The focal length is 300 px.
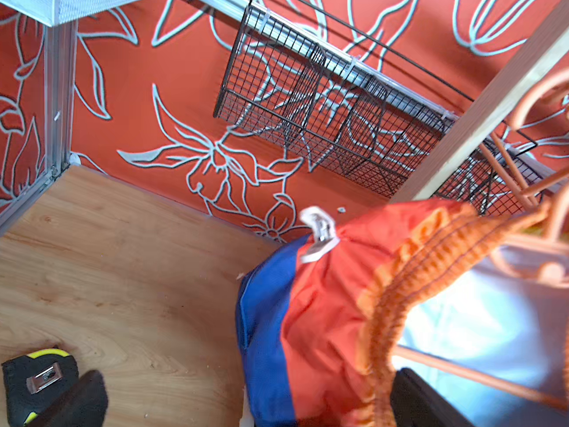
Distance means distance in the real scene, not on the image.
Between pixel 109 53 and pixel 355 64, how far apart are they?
1.376ft

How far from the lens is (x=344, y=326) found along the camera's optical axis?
24.6 cm

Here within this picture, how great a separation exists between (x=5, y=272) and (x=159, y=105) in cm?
35.9

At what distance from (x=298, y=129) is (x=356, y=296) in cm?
39.0

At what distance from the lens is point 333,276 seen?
26.2 centimetres

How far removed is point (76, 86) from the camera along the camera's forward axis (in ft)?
1.649

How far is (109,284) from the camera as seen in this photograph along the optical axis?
1.459ft

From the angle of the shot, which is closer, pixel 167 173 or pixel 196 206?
pixel 167 173

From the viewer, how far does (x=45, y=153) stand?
1.667 ft

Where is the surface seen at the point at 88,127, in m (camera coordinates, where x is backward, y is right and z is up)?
(-0.549, -0.396, 0.162)

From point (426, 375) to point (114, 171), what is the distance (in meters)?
0.642

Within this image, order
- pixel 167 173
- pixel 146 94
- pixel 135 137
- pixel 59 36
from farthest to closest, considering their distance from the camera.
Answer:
pixel 167 173
pixel 135 137
pixel 146 94
pixel 59 36

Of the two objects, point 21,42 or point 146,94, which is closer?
point 21,42

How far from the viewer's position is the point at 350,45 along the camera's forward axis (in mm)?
504

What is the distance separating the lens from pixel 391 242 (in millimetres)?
256

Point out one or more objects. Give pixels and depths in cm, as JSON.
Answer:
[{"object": "tape measure", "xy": [33, 380], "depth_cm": 29.6}]

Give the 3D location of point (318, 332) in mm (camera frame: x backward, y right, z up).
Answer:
(-251, 27, -93)

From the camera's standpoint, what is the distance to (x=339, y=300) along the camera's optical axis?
255 millimetres
